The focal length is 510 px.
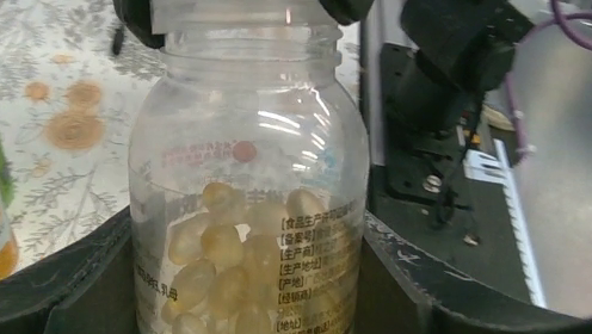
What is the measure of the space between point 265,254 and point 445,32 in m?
0.329

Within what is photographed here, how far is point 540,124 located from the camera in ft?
1.761

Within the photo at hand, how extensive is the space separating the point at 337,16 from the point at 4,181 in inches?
12.65

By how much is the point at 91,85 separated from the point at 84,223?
14.2cm

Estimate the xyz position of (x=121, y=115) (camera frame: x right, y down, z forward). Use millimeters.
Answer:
(-148, -44, 420)

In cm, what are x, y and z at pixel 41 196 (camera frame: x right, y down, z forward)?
(-18.5, 2.1, 35.7)

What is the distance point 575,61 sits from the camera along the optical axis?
0.627 metres

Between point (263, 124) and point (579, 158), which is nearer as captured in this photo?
point (263, 124)

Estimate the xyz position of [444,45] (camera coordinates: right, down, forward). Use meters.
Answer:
(0.108, -0.089, 0.383)

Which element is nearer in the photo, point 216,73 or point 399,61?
point 216,73

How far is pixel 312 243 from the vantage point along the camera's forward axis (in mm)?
96

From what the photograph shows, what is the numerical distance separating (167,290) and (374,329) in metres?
0.042

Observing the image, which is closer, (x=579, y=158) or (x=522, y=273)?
(x=522, y=273)

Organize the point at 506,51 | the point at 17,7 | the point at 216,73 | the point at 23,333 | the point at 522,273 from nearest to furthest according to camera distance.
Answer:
the point at 23,333 < the point at 216,73 < the point at 506,51 < the point at 522,273 < the point at 17,7

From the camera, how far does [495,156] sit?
0.490 m

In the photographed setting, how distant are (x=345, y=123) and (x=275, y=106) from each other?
1.6 centimetres

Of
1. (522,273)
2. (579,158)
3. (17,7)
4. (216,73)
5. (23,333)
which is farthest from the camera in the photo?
(579,158)

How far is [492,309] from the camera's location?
0.075 meters

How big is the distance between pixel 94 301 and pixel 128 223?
0.030 meters

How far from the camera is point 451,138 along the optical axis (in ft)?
1.548

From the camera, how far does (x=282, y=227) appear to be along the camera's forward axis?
0.093m

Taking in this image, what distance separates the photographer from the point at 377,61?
1.778 ft

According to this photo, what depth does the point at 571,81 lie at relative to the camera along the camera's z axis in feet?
1.965
